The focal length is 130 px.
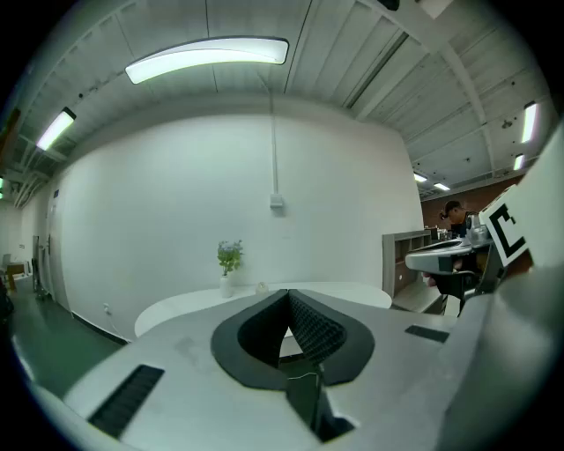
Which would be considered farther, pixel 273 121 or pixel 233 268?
pixel 273 121

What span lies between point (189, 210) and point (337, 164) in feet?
4.015

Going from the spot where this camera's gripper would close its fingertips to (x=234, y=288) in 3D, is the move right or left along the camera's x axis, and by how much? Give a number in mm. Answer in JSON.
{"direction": "left", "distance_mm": 316}

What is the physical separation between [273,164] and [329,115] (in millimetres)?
887

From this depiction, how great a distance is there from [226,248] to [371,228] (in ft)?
3.709

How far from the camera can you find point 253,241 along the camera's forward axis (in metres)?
0.871

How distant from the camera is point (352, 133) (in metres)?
1.129

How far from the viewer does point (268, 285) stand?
2.692 feet

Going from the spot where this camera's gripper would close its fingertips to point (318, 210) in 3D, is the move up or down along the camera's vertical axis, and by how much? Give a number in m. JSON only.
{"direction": "up", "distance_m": 0.172}

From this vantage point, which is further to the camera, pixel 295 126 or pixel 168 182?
pixel 295 126

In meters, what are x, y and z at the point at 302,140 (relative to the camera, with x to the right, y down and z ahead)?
(0.162, -0.730, 1.015)

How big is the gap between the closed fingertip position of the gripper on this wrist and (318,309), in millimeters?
40

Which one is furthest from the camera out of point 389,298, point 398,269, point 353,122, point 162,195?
point 353,122

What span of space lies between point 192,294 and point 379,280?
1.446 meters

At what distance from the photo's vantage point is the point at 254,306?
0.260 ft

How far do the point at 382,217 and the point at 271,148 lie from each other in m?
1.143

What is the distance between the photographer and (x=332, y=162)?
1039 millimetres

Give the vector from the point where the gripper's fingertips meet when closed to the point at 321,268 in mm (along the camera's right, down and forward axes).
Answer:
(266, 256, 818)

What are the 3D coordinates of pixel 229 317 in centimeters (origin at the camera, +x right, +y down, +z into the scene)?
(-3.1, 5.2, 6.4)

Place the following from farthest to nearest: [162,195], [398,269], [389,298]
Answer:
[398,269]
[162,195]
[389,298]

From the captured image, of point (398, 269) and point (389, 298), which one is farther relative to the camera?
point (398, 269)

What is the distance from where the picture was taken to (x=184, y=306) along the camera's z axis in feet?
1.628

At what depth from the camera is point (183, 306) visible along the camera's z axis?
50.3 cm

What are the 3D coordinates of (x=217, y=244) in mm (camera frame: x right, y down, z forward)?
(-442, 123, 828)

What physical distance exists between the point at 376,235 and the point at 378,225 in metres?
0.092

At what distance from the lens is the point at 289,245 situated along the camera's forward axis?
0.909m

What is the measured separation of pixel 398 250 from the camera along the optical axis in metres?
1.089
